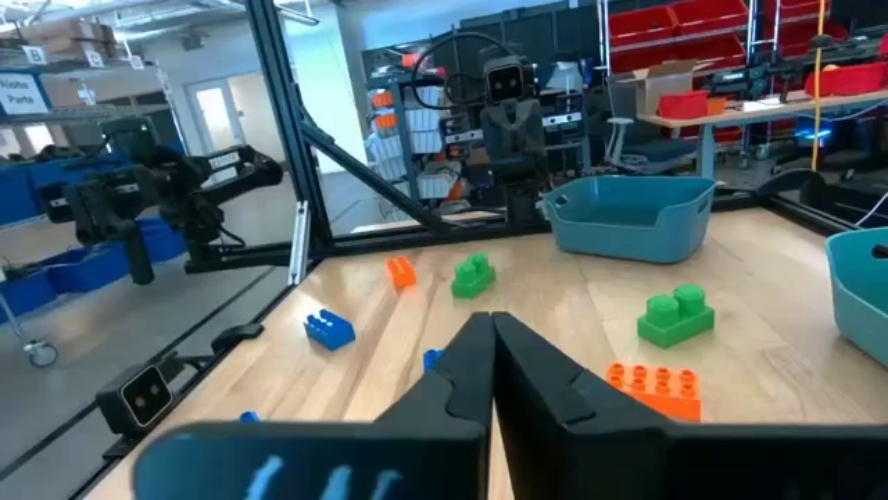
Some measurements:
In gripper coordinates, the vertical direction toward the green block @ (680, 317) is down.
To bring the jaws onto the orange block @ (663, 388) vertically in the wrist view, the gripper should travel 14.6 centimeters down.
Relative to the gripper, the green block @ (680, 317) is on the right.
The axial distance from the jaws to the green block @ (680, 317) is 25.5 centimeters.
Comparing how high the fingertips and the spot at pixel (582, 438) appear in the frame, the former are higher.
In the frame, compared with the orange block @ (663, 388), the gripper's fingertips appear higher.
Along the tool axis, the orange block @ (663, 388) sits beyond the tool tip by 16.6 centimeters.
